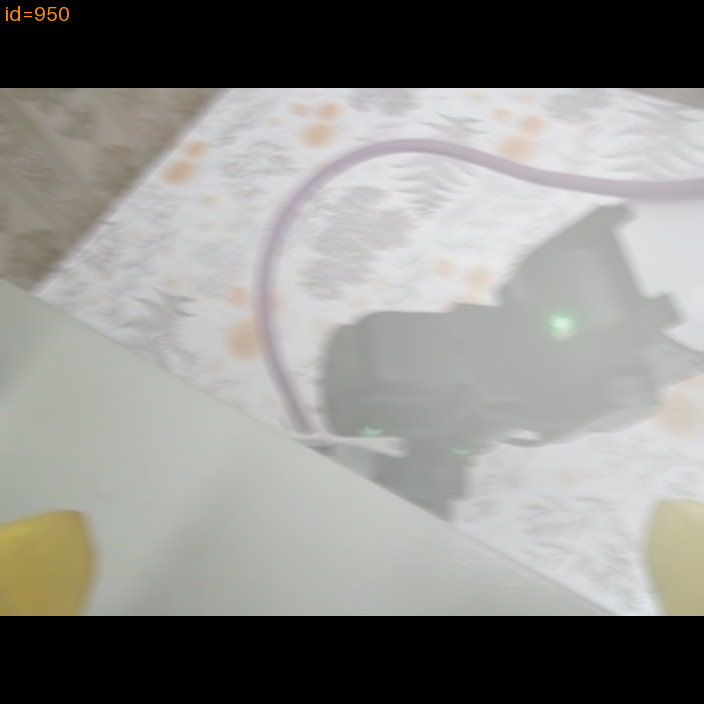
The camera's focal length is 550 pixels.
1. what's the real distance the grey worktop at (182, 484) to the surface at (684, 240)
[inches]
7.6
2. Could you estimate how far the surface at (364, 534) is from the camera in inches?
5.3
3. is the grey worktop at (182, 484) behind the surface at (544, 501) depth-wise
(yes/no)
No
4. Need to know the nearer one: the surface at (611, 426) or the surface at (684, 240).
surface at (684, 240)
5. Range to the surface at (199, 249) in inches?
24.9
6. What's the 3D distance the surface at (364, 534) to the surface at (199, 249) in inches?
21.8
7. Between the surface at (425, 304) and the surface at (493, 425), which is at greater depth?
surface at (425, 304)
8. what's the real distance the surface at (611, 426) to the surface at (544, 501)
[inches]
8.8
